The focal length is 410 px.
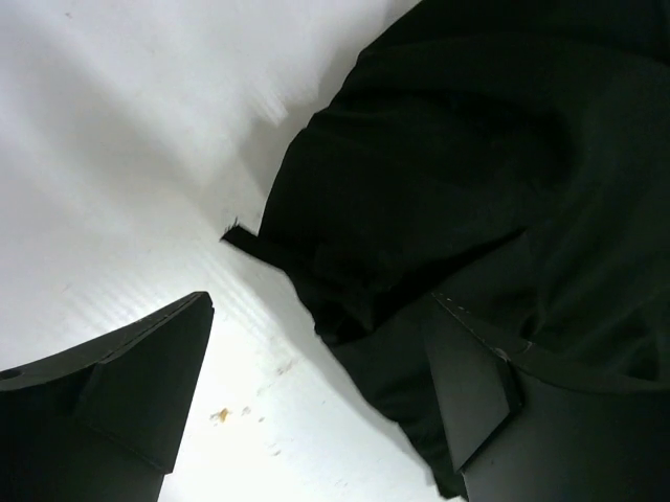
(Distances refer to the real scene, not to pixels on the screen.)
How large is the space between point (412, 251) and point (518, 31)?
12.5 cm

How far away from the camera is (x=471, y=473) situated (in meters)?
0.100

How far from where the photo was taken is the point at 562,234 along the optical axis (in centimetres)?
23.7

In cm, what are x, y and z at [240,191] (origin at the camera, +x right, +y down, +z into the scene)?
(-4.8, -3.2, 20.1)

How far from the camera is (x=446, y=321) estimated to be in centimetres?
12.0

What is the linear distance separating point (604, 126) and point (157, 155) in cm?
23.0

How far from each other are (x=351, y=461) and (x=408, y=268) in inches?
6.58

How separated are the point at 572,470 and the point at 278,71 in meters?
0.187

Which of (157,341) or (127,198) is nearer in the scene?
(157,341)

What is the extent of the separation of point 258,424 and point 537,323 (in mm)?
182

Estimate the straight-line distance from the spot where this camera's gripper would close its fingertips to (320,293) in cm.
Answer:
5.5

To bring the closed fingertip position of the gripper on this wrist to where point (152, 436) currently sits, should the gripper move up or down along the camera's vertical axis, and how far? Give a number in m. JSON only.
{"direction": "down", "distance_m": 0.028}

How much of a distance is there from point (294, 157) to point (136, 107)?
0.234 feet

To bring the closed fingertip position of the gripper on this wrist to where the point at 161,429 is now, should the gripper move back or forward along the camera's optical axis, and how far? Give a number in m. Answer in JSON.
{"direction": "back", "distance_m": 0.045}

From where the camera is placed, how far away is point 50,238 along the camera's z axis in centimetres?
17.5

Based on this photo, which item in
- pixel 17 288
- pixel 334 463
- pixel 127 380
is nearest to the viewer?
pixel 127 380

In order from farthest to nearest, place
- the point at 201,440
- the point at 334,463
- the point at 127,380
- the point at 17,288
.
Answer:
the point at 334,463
the point at 201,440
the point at 17,288
the point at 127,380

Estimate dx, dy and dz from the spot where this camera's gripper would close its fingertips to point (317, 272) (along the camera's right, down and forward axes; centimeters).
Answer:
(-0.4, -0.9, 5.3)

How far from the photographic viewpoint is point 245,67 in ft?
0.605

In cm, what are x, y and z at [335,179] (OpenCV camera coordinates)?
(-0.1, -3.7, 19.8)

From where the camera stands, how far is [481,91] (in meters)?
0.207

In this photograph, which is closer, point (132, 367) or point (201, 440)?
point (132, 367)

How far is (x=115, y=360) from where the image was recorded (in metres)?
0.083

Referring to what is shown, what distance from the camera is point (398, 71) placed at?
0.201 m

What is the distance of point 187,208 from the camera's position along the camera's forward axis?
0.194 m

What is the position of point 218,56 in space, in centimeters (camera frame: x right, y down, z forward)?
(-5.3, -8.8, 17.9)

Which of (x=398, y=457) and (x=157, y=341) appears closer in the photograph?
(x=157, y=341)
